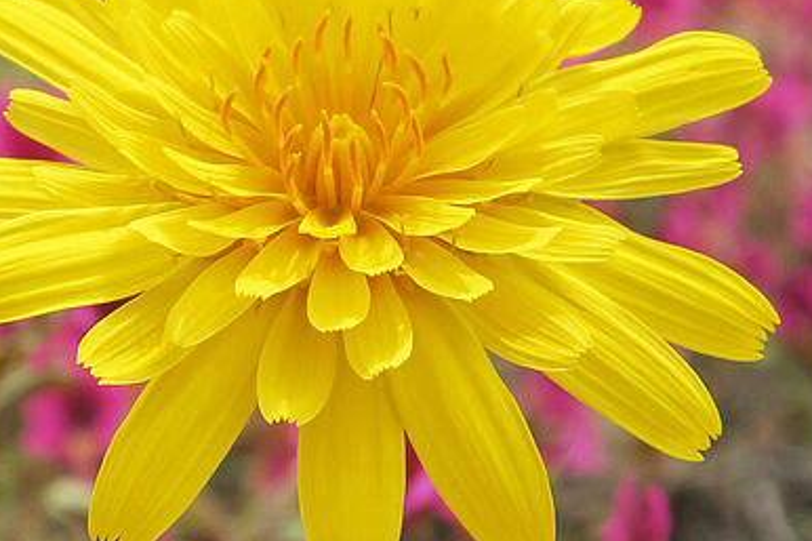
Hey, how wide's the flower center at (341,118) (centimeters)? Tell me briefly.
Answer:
The flower center at (341,118): about 1.0cm.
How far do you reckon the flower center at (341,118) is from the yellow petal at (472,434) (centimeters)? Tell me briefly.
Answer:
1.7cm
